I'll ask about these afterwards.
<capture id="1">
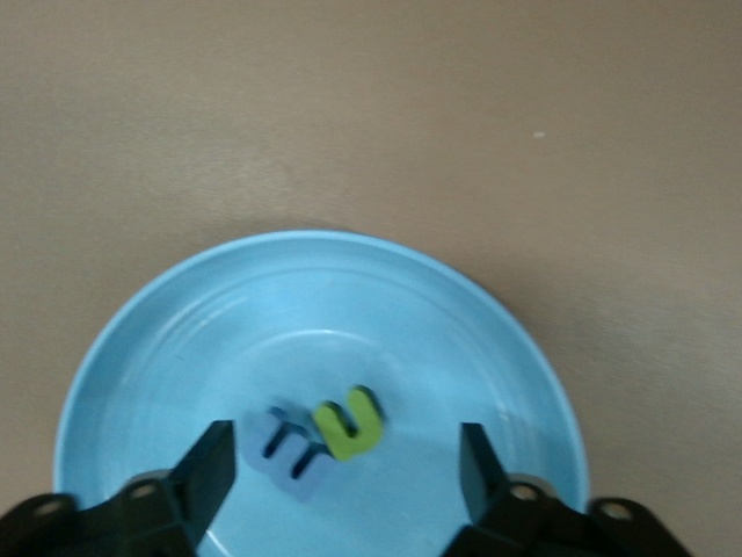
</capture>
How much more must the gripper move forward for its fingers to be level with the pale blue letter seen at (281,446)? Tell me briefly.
Around 1.7 cm to go.
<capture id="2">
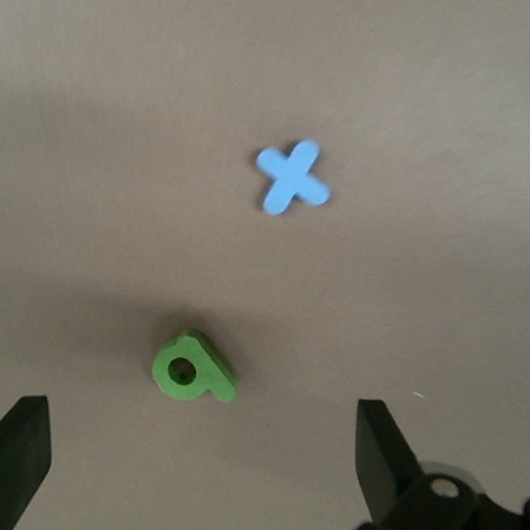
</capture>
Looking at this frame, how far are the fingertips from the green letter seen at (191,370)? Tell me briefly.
approx 5.0 cm
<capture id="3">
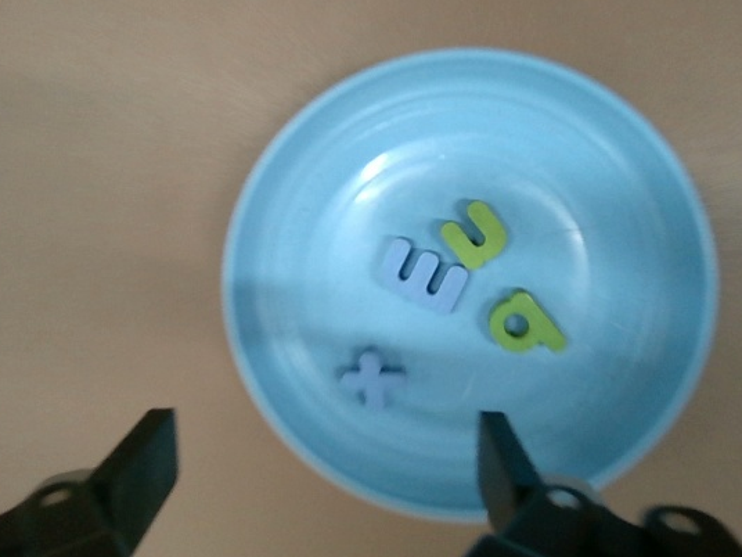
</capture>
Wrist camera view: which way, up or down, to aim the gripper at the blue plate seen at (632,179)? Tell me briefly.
Needs to go up.
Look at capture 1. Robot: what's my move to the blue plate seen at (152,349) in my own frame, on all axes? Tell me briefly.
The blue plate seen at (152,349) is 7.8 cm left, 3.5 cm up and 1.6 cm forward.
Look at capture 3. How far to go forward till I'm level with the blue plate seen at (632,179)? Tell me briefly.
Estimated 5.9 cm.
